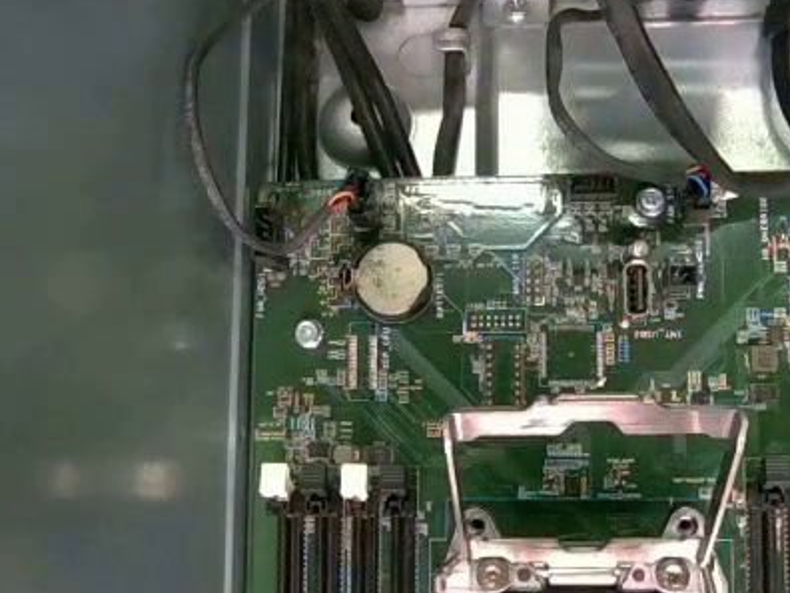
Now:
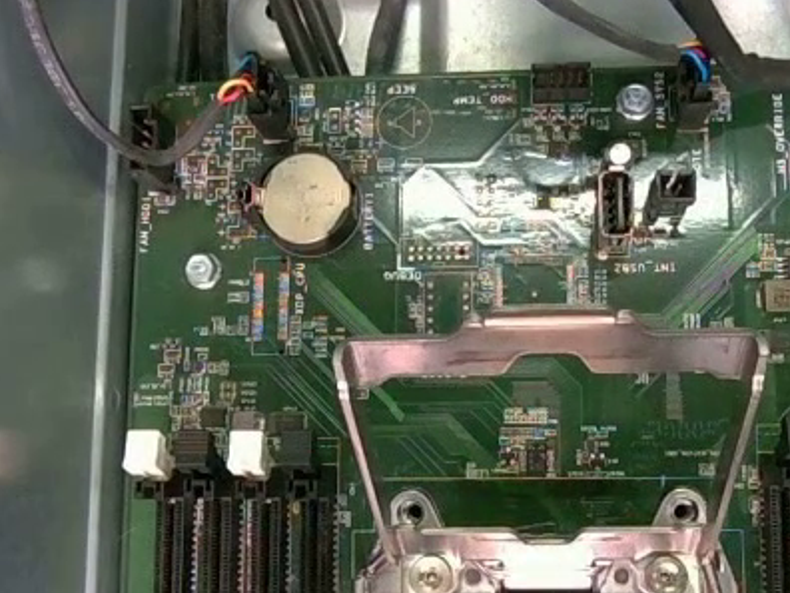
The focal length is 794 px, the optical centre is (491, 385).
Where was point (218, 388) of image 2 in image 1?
[322, 426]
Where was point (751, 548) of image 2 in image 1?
[738, 553]
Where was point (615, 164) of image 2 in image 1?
[636, 258]
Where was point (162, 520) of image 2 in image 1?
[282, 530]
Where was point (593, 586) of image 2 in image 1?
[617, 582]
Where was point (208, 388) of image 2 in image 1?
[314, 426]
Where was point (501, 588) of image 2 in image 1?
[546, 583]
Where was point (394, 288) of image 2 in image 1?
[460, 349]
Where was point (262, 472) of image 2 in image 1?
[365, 496]
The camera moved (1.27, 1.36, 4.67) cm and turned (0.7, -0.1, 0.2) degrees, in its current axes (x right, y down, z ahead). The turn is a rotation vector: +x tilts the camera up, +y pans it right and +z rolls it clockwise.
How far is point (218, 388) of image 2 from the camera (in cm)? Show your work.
In image 1: (322, 426)
Lens distortion: small
With the camera's turn undone = (322, 426) rotated by (-0.7, 0.1, -0.2) degrees = (323, 436)
Shift in x = 323 - 218 = 105 px
Pixels from centre = 323 - 491 = -168 px
Depth = (focal length × move right - pixels from centre × move ahead) / shift = (794 × 1.27 - (-168) × 4.67) / 105 = (1008.38 - (-784.56)) / 105 = 1792.94 / 105 = 17.1 cm
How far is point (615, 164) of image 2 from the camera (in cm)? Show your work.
In image 1: (636, 258)
Lens distortion: small
With the camera's turn undone = (636, 258) rotated by (-0.7, 0.1, -0.2) degrees = (637, 267)
Shift in y = 267 - 164 = 103 px
Pixels from centre = 267 - 385 = -118 px
Depth = (focal length × move down - pixels from centre × move ahead) / shift = (794 × 1.36 - (-118) × 4.67) / 103 = (1079.84 - (-551.06)) / 103 = 1630.9 / 103 = 15.8 cm
